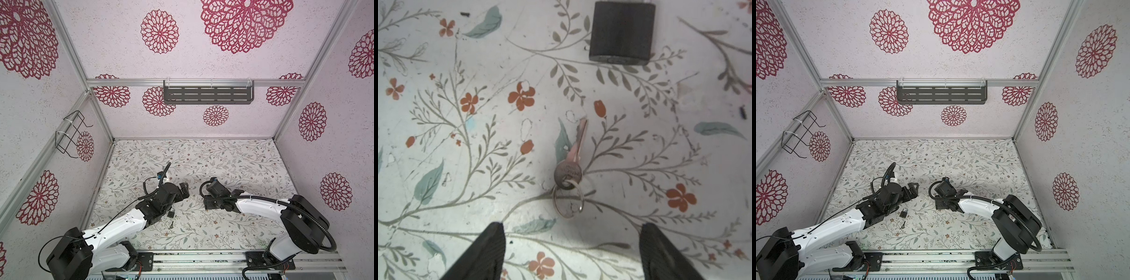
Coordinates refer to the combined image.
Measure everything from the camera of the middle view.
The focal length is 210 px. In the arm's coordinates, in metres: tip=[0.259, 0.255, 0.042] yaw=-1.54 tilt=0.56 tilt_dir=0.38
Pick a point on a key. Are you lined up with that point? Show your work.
Key: pixel (572, 158)
Where the gripper would land: (579, 212)
Offset right in the picture ≈ -0.004 m
Offset up in the picture ≈ 0.029 m
Picture right, in the arm's axes = (cos(yaw), sin(yaw)) = (cos(-1.54), sin(-1.54)) = (0.031, -1.000)
Picture up, in the arm's axes = (-sin(yaw), cos(yaw)) = (1.000, 0.031)
Move = offset right · picture right + offset up · picture up = -0.004 · (0.031, -1.000) + 0.029 · (1.000, 0.031) = (0.029, 0.005) m
Goal = tip + move = (0.259, 0.255) + (0.029, 0.005) = (0.288, 0.260) m
Length of the move = √(0.029² + 0.005²) = 0.029 m
Lined up (within 0.02 m)? 0.029 ≥ 0.02, so no
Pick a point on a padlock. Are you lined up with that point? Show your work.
Padlock: pixel (622, 31)
Where the gripper would land: (579, 212)
Offset right in the picture ≈ 0.025 m
Offset up in the picture ≈ 0.092 m
Picture right, in the arm's axes = (cos(yaw), sin(yaw)) = (cos(-1.54), sin(-1.54)) = (0.031, -1.000)
Picture up, in the arm's axes = (-sin(yaw), cos(yaw)) = (1.000, 0.031)
Move = offset right · picture right + offset up · picture up = 0.025 · (0.031, -1.000) + 0.092 · (1.000, 0.031) = (0.093, -0.022) m
Goal = tip + move = (0.259, 0.255) + (0.093, -0.022) = (0.352, 0.233) m
Length of the move = √(0.093² + (-0.022)²) = 0.096 m
Lined up (within 0.02 m)? 0.096 ≥ 0.02, so no
